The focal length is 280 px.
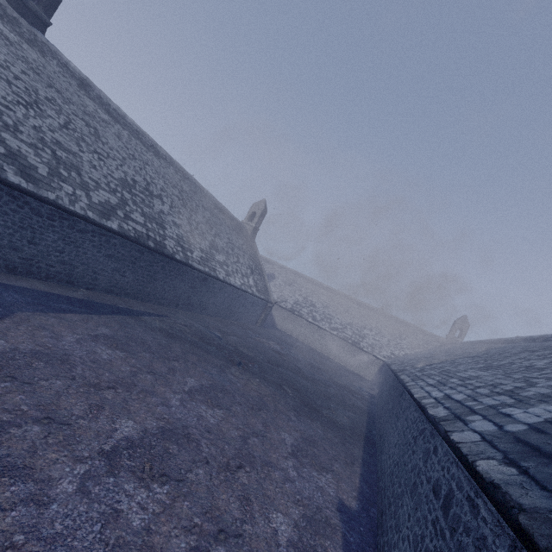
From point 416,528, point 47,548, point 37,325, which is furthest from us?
point 37,325

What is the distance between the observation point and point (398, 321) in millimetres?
39062

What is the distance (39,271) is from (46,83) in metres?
8.22

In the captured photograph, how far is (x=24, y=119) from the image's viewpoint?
9875 millimetres

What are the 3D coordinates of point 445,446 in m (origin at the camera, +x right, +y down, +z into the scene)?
(2.87, 2.88, 4.67)

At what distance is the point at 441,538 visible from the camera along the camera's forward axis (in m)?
3.44

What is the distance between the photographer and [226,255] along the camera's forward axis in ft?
74.4

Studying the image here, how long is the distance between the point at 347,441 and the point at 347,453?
3.65 ft

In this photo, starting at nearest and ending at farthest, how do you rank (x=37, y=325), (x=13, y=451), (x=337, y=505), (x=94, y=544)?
(x=94, y=544), (x=13, y=451), (x=337, y=505), (x=37, y=325)

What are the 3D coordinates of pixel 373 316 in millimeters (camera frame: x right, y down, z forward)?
(13977, 5726, 39406)

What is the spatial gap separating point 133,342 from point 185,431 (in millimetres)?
4331

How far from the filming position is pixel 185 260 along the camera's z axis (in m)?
16.3

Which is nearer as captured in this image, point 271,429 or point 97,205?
point 271,429

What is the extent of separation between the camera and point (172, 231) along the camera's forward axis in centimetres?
1625

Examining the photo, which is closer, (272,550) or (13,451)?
(13,451)

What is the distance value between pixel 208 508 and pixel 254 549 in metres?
0.90

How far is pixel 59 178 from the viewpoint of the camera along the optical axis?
33.6 ft

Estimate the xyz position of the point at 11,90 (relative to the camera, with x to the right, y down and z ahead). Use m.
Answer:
(-9.47, -6.66, 9.89)

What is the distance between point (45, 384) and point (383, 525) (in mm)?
7434

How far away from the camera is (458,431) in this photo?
4.20 meters

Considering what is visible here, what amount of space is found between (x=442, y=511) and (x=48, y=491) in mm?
5163

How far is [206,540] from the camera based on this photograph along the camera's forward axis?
12.9 ft

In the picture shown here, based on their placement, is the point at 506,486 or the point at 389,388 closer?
the point at 506,486
